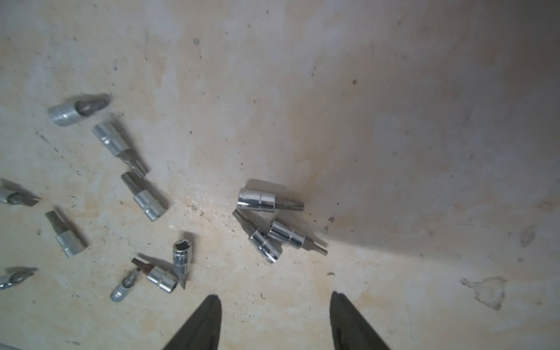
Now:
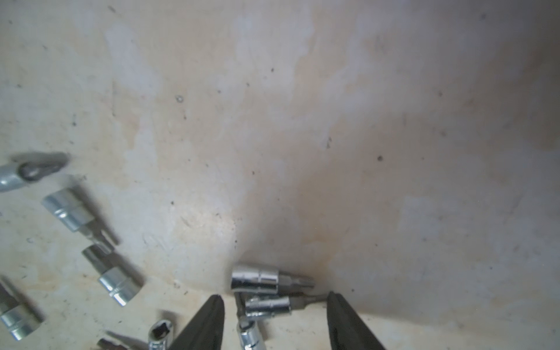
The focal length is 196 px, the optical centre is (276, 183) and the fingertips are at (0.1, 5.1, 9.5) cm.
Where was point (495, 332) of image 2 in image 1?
[460, 237]
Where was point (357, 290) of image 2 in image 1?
[342, 203]
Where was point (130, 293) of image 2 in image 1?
[157, 211]
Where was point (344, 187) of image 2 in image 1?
[326, 109]
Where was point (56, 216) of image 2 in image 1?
[102, 142]
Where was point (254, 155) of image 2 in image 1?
[255, 86]
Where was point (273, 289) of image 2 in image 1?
[271, 208]
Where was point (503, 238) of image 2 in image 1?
[460, 148]
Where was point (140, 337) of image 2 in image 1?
[165, 258]
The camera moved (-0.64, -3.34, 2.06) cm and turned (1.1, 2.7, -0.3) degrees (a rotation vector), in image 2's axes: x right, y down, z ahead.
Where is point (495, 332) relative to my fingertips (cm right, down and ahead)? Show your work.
Match in image 1: (460, 237)
Lens distortion: small
With the camera's turn undone = (460, 237) rotated by (-1.1, -2.7, 0.3) degrees = (444, 240)
Disparity in y = 240 - 332 = -92 px
Pixels from centre = 240 - 183 = 57 px
Depth = (focal length · move down - pixels from centre · move ahead) / disparity = (196 · (-3.34) - 57 · 2.06) / (-92) = (-654.64 - 117.42) / (-92) = -772.06 / (-92) = 8.4 cm
Right of the camera ≈ 9.4 cm
Down from the camera ≈ 5.9 cm
From the fingertips = (right, down, depth) - fingertips = (9.4, 5.9, 8.4) - (0.1, 5.1, 9.5) = (9.3, 0.8, -1.1) cm
Between the fingers? no
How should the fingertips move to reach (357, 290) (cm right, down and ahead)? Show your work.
Match in image 1: (342, 203)
Lens distortion: small
With the camera's turn undone = (342, 203) rotated by (-1.1, -2.7, 0.3) degrees = (332, 207)
Disparity in y = 207 - 290 = -83 px
Pixels from centre = 207 - 183 = 24 px
Depth = (focal length · move down - pixels from centre · move ahead) / disparity = (196 · (-3.34) - 24 · 2.06) / (-83) = (-654.64 - 49.44) / (-83) = -704.08 / (-83) = 8.5 cm
Right of the camera ≈ 3.5 cm
Down from the camera ≈ 4.3 cm
From the fingertips = (right, down, depth) - fingertips = (3.5, 4.3, 8.5) - (0.1, 5.1, 9.5) = (3.4, -0.8, -1.0) cm
Between the fingers? maybe
